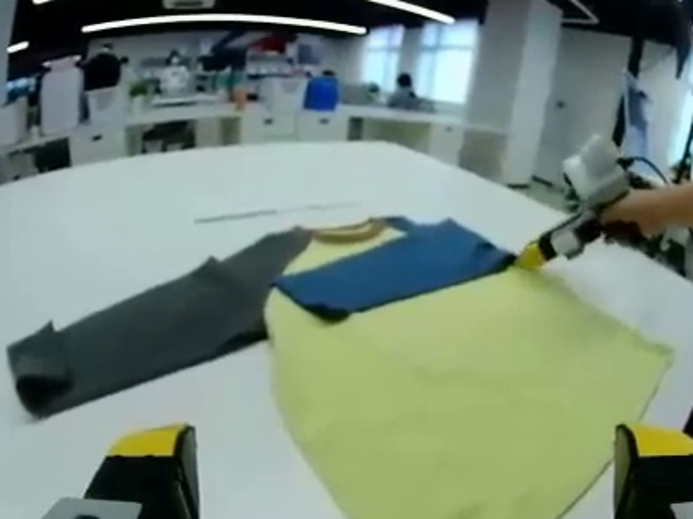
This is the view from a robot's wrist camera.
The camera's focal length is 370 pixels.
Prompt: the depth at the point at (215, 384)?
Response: About 24.1 centimetres.

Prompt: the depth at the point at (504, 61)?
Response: About 361.0 centimetres.

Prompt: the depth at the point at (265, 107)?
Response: About 244.1 centimetres.

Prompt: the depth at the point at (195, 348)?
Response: About 27.3 centimetres.

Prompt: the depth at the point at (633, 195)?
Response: About 31.8 centimetres.

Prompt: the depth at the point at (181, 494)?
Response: About 7.4 centimetres.

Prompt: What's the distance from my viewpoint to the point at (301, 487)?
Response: About 17.5 centimetres.

